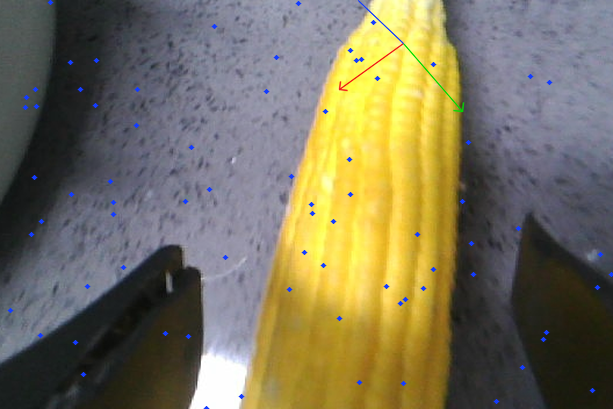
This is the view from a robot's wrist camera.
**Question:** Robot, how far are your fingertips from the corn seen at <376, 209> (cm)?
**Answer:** approximately 3.1 cm

